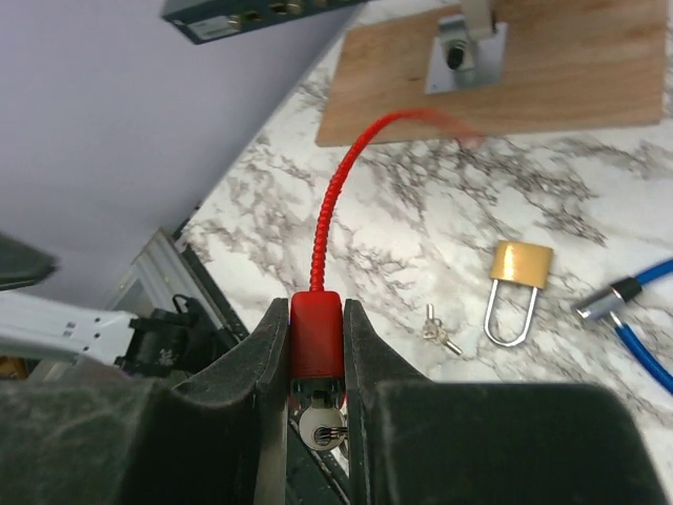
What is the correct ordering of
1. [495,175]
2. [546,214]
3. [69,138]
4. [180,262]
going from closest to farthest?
[546,214], [495,175], [69,138], [180,262]

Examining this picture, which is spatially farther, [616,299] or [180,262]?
[180,262]

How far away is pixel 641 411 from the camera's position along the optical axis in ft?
1.201

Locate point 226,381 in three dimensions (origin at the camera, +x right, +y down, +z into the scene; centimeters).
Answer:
(-2.1, 2.4, 7.8)

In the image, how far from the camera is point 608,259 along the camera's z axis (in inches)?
16.43

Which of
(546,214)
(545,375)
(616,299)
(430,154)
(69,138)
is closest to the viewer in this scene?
(616,299)

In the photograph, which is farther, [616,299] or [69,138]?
[69,138]

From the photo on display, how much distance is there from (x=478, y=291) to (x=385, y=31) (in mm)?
454

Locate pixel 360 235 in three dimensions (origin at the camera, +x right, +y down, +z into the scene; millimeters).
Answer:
(29, -27, 573)

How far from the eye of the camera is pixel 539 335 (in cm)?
42.6

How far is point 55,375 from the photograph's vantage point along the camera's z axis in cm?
80.3

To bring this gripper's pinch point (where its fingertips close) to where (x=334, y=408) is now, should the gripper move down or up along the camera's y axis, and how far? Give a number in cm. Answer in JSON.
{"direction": "down", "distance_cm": 2.6}

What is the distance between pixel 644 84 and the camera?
1.453 ft

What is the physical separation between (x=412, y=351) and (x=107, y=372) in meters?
0.564

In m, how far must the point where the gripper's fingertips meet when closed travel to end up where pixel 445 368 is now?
0.353

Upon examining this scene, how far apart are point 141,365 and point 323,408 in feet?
1.524

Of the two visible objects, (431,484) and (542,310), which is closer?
(431,484)

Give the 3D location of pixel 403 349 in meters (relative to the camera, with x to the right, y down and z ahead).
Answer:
(0.076, 0.113, 0.491)

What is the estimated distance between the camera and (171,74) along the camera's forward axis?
0.648m

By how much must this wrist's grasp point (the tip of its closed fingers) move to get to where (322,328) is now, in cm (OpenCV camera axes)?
(0.1, 0.3, -2.0)

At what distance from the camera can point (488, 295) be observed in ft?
1.524

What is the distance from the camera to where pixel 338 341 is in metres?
0.127

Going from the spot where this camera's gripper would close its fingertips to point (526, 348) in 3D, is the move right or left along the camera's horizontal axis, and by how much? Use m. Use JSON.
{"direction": "right", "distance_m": 0.201}

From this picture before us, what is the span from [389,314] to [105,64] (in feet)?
1.750

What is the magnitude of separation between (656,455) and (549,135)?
0.344 metres

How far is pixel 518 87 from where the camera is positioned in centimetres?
51.4

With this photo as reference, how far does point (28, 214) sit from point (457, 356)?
2.193 feet
